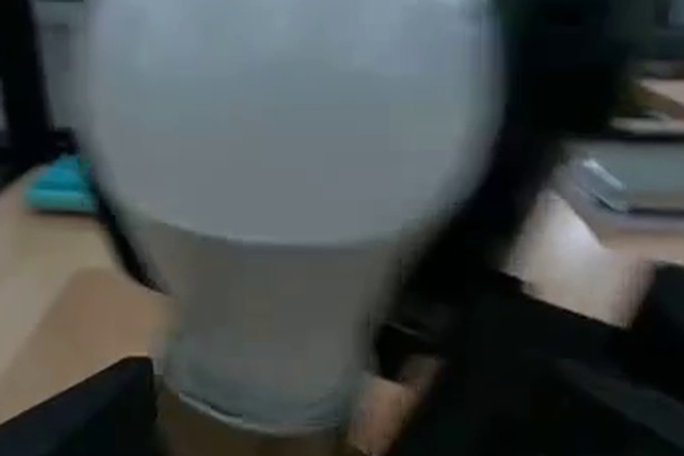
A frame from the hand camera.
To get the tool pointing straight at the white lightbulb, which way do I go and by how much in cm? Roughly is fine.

left by 1, up by 4

